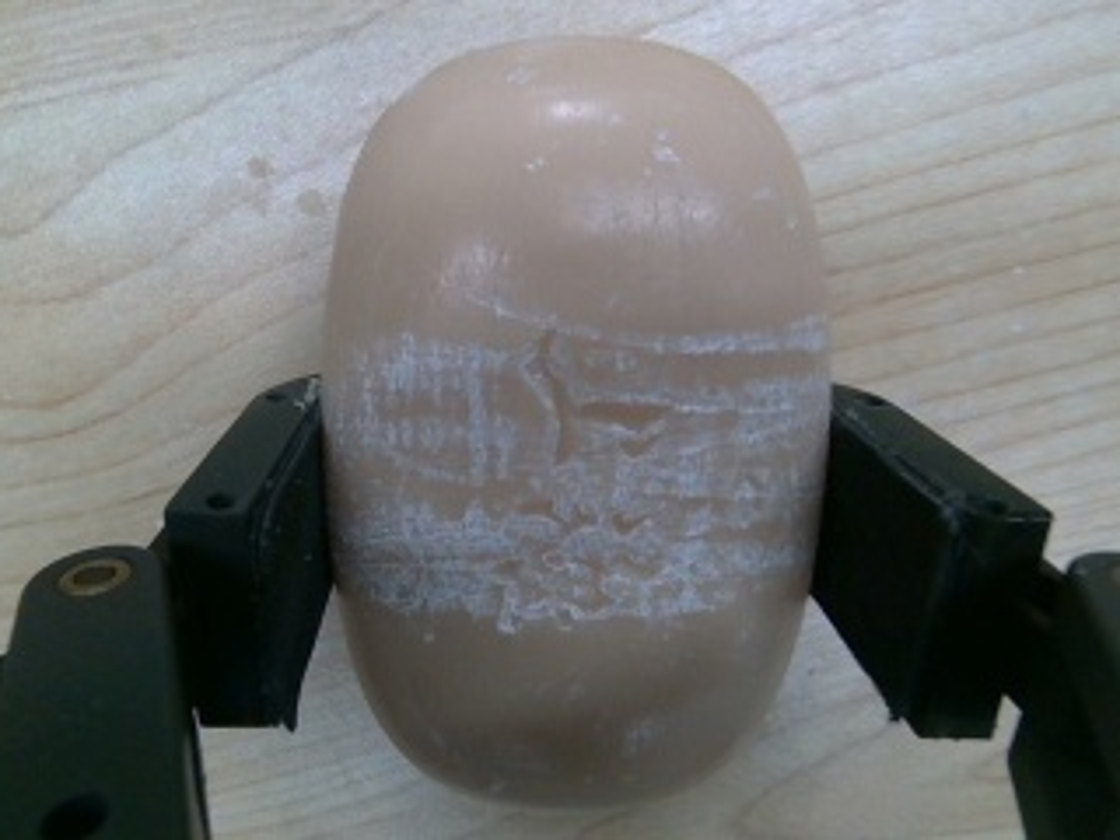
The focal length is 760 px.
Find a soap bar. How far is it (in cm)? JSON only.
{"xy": [575, 376], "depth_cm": 6.5}
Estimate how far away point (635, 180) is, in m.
0.06
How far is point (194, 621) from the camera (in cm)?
6.8
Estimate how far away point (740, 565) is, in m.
0.07
